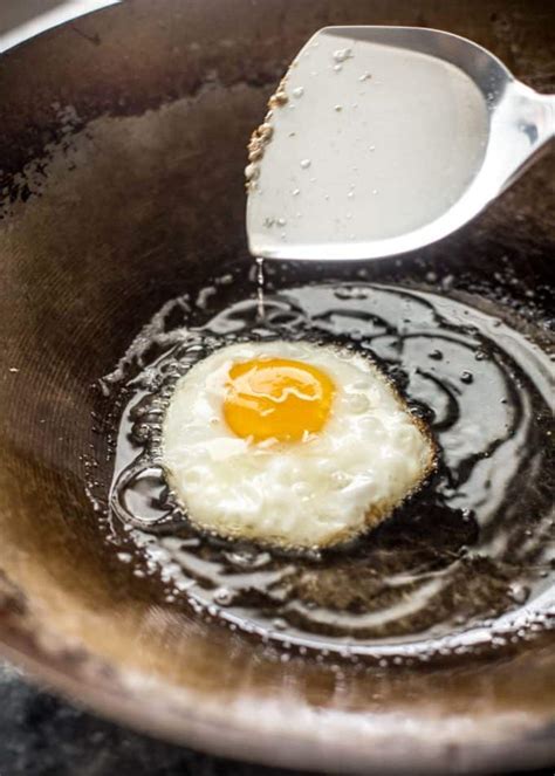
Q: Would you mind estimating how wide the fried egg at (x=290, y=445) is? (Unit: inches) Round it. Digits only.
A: 4
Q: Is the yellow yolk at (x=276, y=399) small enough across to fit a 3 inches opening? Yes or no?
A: Yes.
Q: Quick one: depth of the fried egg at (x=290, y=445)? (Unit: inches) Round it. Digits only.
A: 21
